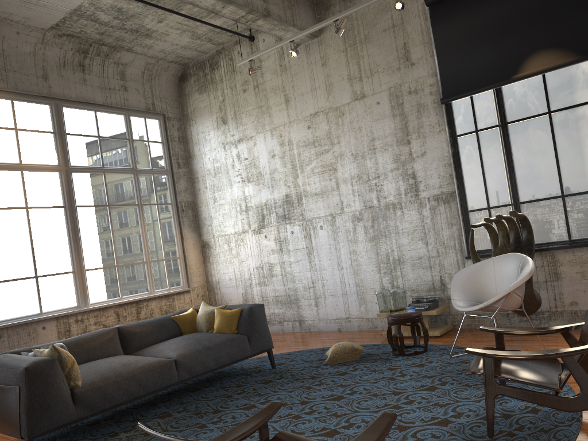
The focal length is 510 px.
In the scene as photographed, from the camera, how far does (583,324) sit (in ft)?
12.2

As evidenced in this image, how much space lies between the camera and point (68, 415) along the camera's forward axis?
424cm

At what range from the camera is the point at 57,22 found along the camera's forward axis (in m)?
7.56

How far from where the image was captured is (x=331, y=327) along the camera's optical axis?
8.30 m

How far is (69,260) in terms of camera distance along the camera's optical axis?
7.98 m

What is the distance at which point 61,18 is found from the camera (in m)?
7.45

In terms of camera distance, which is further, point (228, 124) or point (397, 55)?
point (228, 124)

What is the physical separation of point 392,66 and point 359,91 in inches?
23.7

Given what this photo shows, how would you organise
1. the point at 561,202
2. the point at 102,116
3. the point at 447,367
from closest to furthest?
the point at 447,367 < the point at 561,202 < the point at 102,116

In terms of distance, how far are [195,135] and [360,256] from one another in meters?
4.26

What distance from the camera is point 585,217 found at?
239 inches

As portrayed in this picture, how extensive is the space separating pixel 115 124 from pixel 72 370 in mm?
5634

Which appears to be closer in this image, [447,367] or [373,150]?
[447,367]

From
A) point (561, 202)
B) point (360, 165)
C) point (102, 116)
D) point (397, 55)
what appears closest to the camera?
point (561, 202)

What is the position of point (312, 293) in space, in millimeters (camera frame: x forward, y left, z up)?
(8481, -301, -946)

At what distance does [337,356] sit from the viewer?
5.99 m

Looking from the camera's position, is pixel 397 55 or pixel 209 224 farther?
pixel 209 224

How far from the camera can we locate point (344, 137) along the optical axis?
7.89m

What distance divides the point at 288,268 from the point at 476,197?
3.36m

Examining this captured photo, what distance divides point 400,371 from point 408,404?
1059 millimetres

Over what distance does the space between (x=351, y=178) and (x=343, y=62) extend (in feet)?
5.83

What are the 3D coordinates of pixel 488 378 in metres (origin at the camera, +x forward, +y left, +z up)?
(3.37, -1.29, -0.94)

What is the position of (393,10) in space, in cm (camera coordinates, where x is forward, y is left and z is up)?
(725, -141, 323)
